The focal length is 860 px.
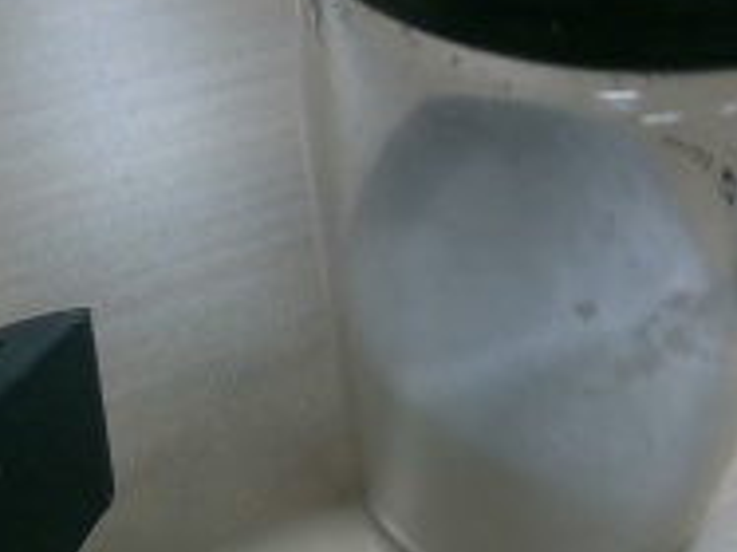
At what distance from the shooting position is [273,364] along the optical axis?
0.139m

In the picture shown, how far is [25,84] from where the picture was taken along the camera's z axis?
0.650 feet

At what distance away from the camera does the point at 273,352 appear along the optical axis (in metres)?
0.141

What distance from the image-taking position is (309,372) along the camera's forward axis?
137 mm

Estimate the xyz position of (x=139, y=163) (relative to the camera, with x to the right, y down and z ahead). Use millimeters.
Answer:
(-45, -23, 176)

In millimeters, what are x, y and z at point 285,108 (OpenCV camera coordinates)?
(-17, -36, 188)

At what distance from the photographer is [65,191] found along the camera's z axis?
17.2 centimetres

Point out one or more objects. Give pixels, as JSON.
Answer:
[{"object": "glass shaker", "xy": [573, 309]}]

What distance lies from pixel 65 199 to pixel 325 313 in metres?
0.060

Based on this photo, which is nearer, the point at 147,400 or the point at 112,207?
the point at 147,400

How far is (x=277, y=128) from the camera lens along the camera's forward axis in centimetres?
18.2

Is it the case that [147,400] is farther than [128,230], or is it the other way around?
[128,230]

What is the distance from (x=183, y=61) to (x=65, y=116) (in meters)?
0.030

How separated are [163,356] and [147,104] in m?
0.072

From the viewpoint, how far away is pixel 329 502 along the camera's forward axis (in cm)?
12.1

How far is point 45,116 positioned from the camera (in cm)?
19.0
